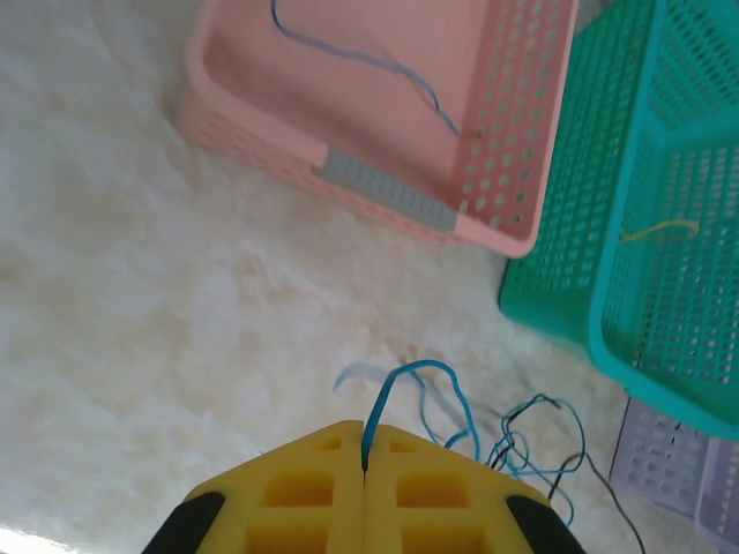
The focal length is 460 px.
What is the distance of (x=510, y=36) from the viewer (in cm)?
33.6

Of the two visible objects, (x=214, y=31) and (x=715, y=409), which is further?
(x=715, y=409)

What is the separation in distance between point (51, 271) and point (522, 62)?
0.32 meters

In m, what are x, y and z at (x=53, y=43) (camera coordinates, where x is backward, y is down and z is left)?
(-0.213, -0.113, 0.146)

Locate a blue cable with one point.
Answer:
[382,396]

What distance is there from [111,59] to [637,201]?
0.50 metres

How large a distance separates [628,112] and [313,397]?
0.927 feet

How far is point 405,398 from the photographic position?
0.32 metres

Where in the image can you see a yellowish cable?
(673, 223)

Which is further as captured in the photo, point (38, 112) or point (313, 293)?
point (313, 293)

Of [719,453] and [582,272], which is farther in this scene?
[719,453]

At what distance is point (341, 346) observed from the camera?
0.966 ft

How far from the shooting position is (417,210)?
0.740 ft

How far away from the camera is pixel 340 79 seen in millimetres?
294

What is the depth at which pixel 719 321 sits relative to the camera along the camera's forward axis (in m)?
0.43

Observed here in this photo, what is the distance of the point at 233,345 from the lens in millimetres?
257

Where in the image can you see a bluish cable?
[398, 69]

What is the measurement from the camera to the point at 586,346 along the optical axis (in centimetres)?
27.5

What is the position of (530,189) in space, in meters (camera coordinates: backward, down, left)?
(-0.281, -0.057, -0.105)

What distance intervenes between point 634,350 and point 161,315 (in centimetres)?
45.1
